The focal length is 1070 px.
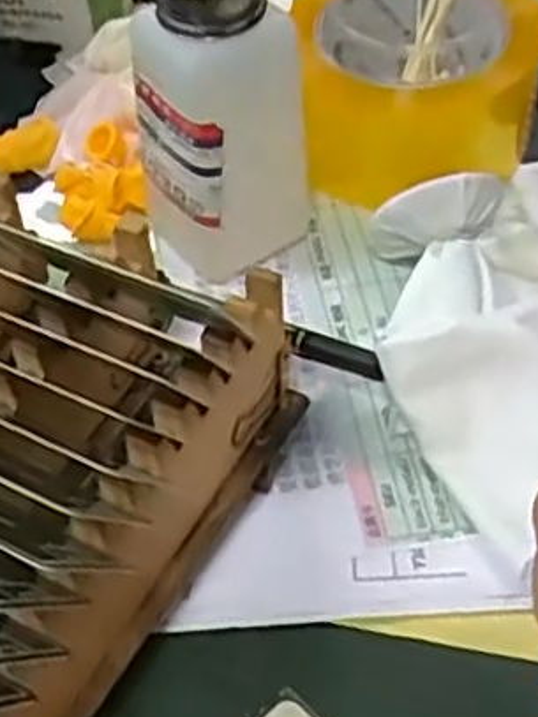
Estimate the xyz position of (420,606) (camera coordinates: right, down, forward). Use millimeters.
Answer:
(48, 79, 342)

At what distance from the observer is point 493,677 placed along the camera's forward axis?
0.33 m

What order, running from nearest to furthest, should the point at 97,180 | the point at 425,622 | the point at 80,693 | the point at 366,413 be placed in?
the point at 80,693, the point at 425,622, the point at 366,413, the point at 97,180

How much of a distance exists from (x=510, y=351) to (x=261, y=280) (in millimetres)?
95

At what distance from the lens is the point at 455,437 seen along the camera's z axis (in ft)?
1.23

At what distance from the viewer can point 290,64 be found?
401mm

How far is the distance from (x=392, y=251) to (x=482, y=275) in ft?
0.15

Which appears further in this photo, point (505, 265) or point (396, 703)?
point (505, 265)

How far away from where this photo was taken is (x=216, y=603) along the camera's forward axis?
1.126 feet

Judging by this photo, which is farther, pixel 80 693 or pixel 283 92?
pixel 283 92

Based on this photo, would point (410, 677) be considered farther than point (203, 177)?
No

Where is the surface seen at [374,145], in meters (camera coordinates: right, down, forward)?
(0.044, -0.088, 0.451)

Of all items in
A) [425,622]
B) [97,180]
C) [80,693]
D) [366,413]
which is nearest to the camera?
[80,693]

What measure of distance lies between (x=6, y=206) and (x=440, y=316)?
0.16 meters

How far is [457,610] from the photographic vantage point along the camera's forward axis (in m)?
0.34

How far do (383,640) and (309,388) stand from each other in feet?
0.35

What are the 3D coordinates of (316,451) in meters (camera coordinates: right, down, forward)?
(0.017, 0.033, 0.382)

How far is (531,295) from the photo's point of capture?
1.303ft

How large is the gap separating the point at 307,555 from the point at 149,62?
0.604 feet

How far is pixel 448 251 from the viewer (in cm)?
41.0

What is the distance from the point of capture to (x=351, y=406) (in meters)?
0.40

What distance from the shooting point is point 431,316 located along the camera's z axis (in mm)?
387

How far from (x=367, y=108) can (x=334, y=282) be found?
0.07 meters
